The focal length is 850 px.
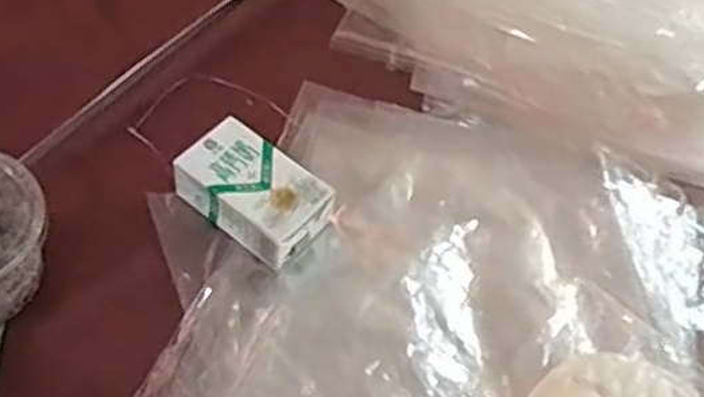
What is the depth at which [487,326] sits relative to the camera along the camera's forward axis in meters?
0.591

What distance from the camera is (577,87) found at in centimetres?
72.0

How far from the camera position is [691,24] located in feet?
2.249

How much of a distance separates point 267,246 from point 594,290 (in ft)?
0.741

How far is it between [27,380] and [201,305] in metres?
0.127

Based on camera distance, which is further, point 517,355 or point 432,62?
point 432,62

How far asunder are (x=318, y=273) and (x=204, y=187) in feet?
0.346

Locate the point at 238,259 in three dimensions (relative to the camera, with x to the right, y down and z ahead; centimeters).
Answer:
(-8.5, 4.6, 62.3)

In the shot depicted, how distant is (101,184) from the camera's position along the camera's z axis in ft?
2.142

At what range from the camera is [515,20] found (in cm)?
68.7

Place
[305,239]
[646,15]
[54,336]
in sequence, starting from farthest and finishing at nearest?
1. [646,15]
2. [305,239]
3. [54,336]

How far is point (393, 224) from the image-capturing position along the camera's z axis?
2.114 feet

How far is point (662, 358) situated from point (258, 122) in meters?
0.355

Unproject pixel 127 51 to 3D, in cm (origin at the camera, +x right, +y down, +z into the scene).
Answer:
(-20.9, -13.6, 77.4)

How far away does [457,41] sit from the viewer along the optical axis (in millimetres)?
709

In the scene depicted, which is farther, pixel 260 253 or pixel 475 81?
pixel 475 81

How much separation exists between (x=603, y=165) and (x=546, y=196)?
0.156 ft

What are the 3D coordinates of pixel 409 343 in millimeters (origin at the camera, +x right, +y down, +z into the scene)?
(37, 96, 569)

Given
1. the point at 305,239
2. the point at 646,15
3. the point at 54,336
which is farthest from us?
the point at 646,15

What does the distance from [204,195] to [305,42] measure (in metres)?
0.209

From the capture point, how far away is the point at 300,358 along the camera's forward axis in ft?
1.844

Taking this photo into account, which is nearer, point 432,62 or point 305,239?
point 305,239

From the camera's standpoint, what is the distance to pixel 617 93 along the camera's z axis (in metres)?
0.711
